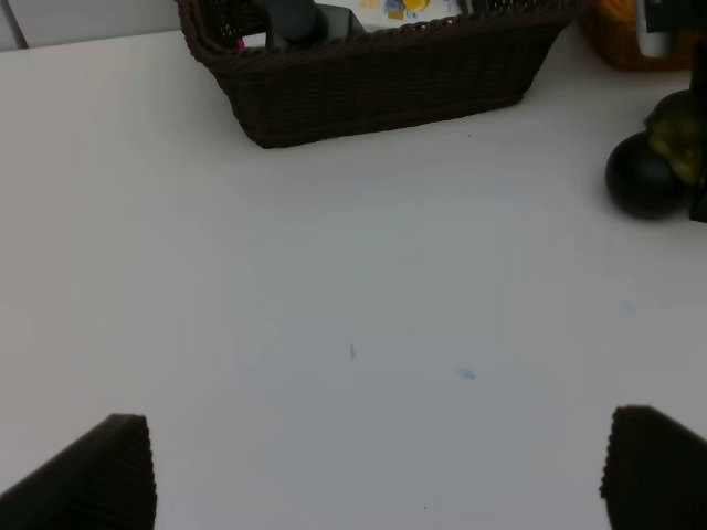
1. quick q: point (164, 478) under 10 inches from the cam?
Nope
2. Checking: how far is point (649, 488) from my camera right now (inches)? Use a full sentence.
The distance between the camera and point (649, 488) comes out to 4.2 inches.
3. For this image, determine the depth of point (417, 24). In inches, please. Use a full sentence.
The camera sees point (417, 24) at a depth of 17.9 inches.
4. Which one is closer up, point (280, 483) or point (48, 224)? Use a full sentence.
Of point (280, 483) and point (48, 224), the lower depth value goes to point (280, 483).
5. Report the depth value at point (446, 159). In inches, please. Use a full sentence.
The distance between the camera and point (446, 159) comes out to 20.7 inches.
6. What's the distance to point (162, 151) from the camera position (inches)? Use a full sentence.
Relative to the camera, point (162, 151) sits at a depth of 20.8 inches.
